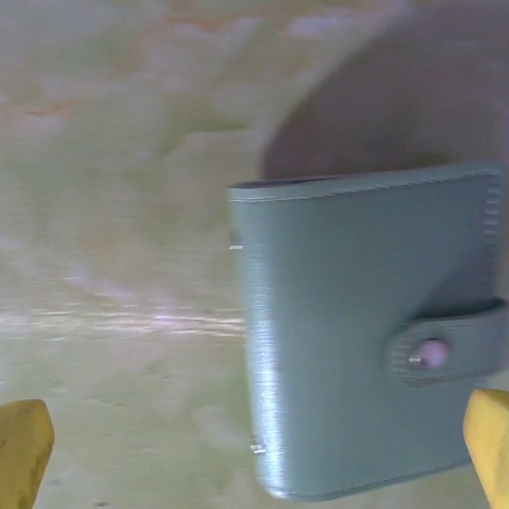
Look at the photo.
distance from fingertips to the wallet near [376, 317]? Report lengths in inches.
1.8 in
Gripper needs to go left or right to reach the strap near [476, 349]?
right
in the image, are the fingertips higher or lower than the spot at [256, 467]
higher
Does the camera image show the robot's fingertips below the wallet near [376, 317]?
yes
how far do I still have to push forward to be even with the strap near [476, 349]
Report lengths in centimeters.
3.1 cm
